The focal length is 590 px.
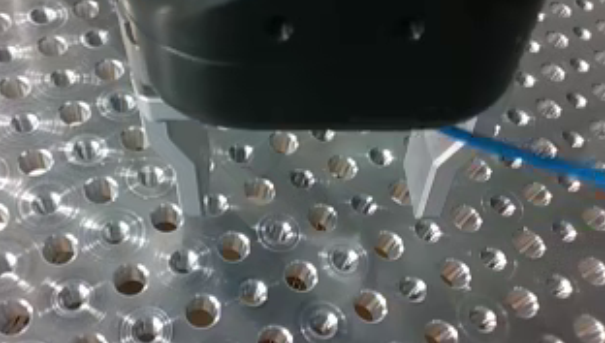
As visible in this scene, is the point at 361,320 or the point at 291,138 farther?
the point at 291,138

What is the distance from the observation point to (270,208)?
170 millimetres

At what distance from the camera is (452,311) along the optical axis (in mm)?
165

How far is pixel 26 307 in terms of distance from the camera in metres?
0.14

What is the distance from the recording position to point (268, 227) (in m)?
0.17

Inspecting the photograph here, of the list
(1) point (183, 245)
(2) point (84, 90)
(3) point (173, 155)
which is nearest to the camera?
(3) point (173, 155)

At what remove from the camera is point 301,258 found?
16.3 centimetres

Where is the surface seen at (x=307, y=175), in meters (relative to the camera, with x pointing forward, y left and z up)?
(0.180, -0.001, -0.001)

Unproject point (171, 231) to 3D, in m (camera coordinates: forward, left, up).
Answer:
(0.162, 0.036, -0.017)

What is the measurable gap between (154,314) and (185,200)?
0.102 feet

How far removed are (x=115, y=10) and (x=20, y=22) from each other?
31 mm

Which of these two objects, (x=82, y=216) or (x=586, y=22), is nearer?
(x=82, y=216)

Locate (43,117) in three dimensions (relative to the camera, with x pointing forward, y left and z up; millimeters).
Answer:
(171, 77, 16)

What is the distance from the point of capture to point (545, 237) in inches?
7.29

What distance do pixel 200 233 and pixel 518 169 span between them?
0.11 metres

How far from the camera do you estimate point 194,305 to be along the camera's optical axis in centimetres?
15.1

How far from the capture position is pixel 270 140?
0.602ft

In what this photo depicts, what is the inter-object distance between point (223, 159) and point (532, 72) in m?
0.12

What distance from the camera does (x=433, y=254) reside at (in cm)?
17.3

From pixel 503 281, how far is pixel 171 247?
0.10 m

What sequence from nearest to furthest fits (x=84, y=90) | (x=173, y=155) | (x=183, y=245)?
(x=173, y=155) < (x=183, y=245) < (x=84, y=90)

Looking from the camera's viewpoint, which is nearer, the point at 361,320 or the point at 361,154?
the point at 361,320

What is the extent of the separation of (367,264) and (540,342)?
0.05 metres
